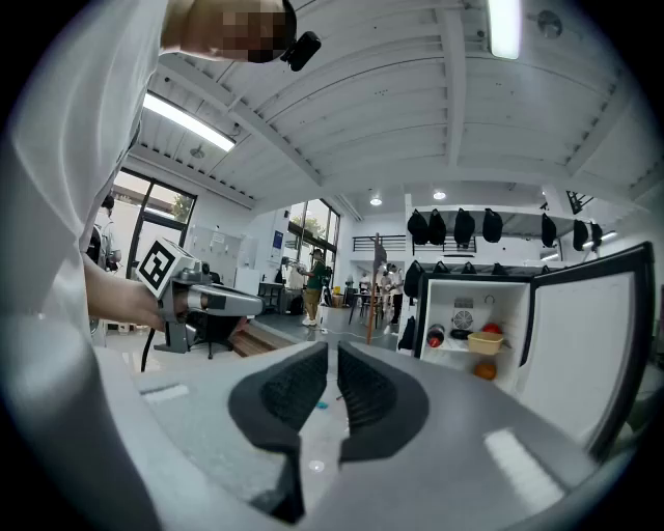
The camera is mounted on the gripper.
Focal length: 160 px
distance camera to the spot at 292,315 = 390.8 centimetres
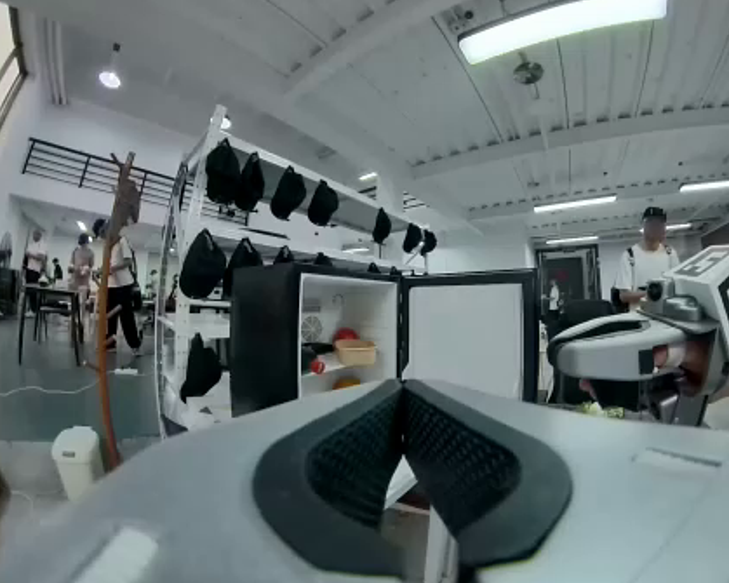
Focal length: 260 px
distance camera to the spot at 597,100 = 142.1 centimetres
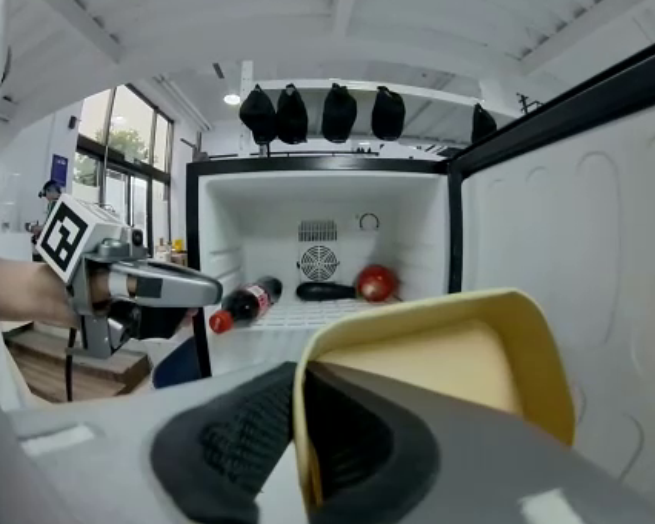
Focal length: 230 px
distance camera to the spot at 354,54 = 151.6 centimetres
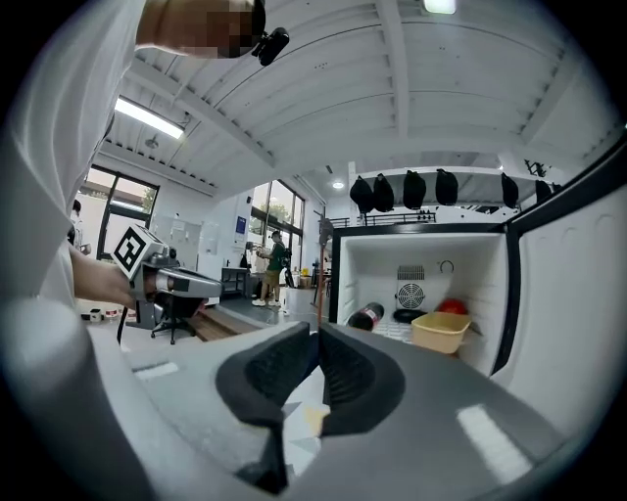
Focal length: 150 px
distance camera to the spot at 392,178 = 96.3 centimetres
